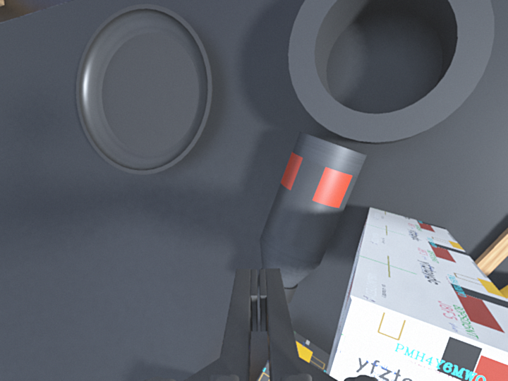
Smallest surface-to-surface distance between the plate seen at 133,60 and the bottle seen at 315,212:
7.8 cm
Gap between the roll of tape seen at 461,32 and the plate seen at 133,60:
7.1 cm
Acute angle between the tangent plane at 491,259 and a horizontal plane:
0 degrees
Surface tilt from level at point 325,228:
52 degrees
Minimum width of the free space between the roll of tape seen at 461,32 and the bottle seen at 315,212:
0.6 cm
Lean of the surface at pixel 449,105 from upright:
90 degrees
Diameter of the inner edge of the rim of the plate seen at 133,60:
13.6 cm
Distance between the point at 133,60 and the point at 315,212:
21.6 cm
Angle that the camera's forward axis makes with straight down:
21 degrees
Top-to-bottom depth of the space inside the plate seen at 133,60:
1.3 cm
